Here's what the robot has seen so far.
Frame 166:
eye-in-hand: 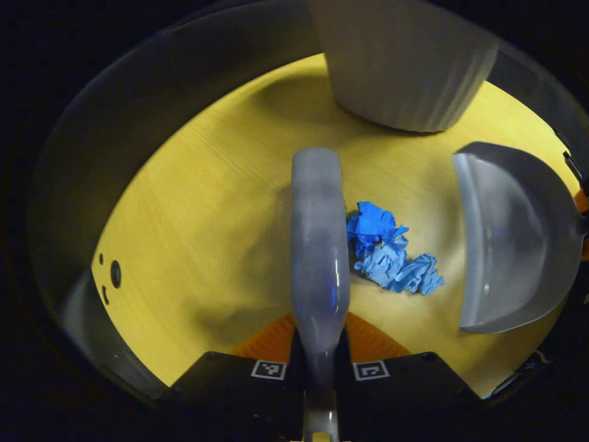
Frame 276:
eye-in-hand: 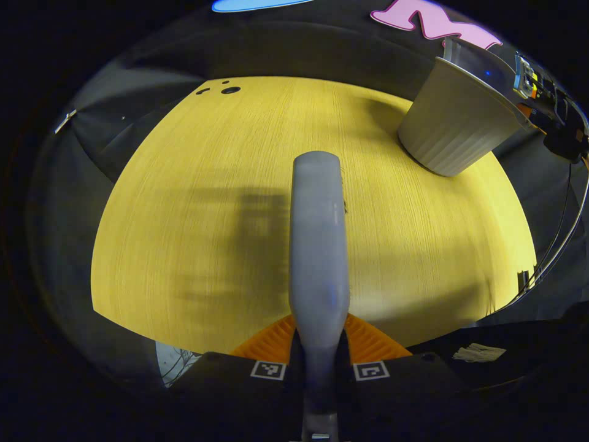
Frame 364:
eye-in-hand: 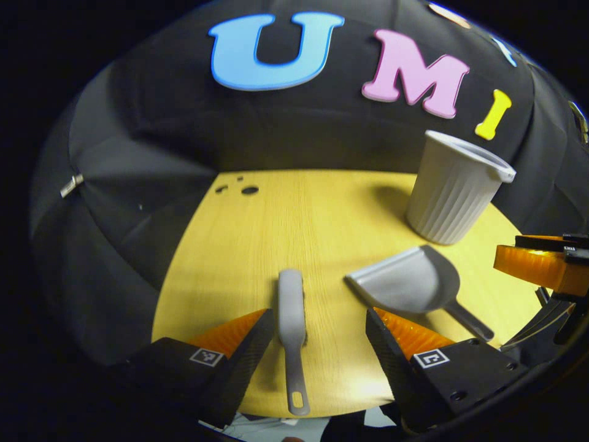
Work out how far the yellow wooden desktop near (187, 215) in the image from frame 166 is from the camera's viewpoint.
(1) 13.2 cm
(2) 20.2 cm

2

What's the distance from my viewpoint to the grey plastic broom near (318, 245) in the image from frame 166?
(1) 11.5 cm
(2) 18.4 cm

1

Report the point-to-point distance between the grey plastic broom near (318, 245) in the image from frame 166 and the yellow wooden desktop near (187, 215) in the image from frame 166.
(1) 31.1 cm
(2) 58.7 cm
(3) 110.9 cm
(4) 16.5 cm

4

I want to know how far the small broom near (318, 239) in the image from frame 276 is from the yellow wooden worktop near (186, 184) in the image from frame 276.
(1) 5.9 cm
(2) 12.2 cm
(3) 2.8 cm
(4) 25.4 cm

4

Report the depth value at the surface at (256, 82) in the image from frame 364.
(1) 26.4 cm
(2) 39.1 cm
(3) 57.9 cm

2

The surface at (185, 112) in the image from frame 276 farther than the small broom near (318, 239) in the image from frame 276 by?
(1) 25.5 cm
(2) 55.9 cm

1

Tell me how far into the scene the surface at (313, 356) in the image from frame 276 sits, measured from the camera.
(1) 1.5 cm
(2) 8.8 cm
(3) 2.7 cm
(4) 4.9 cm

2

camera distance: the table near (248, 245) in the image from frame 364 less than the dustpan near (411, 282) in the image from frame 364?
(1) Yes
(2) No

2

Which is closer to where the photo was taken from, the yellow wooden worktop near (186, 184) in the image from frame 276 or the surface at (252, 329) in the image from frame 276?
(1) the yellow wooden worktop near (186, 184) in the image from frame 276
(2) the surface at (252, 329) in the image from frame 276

2

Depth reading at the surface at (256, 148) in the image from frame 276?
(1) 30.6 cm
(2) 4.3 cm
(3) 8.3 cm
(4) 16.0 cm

1

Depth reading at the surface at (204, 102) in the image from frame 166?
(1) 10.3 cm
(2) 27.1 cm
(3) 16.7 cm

2

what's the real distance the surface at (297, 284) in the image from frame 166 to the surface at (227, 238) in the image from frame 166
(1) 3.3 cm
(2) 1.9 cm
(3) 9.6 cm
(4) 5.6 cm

3

